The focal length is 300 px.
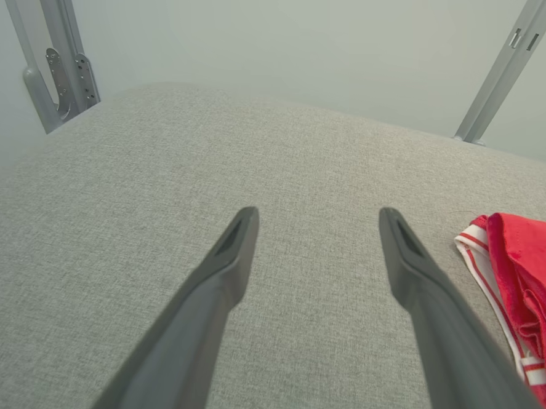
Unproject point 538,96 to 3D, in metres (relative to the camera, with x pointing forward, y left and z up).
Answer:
(0.611, -0.616, 0.253)

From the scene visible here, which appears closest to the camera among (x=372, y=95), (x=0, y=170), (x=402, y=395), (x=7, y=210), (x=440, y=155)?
(x=402, y=395)

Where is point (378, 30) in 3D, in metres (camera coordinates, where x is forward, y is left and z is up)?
(0.602, -0.221, 0.369)

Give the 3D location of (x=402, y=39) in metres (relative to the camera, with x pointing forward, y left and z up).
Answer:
(0.601, -0.275, 0.354)

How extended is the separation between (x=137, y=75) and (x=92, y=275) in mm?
714

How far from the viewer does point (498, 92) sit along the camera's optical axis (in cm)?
62.7

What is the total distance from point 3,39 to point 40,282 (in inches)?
25.41

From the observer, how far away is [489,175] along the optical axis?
13.31 inches

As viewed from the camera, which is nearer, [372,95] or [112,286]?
[112,286]

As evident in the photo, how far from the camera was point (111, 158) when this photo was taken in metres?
0.303

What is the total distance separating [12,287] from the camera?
0.205m

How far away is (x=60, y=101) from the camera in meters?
0.830

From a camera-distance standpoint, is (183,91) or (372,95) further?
(372,95)

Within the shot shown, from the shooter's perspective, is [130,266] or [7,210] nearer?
[130,266]

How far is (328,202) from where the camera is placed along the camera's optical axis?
0.274 metres

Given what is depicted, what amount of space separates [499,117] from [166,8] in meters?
0.810

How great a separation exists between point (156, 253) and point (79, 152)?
0.161 metres

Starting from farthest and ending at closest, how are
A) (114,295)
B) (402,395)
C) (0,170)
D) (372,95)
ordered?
1. (372,95)
2. (0,170)
3. (114,295)
4. (402,395)

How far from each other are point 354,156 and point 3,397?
0.328 m

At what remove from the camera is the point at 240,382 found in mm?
174

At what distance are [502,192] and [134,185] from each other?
1.258 ft

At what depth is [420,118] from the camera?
702 millimetres

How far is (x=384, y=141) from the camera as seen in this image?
1.234ft
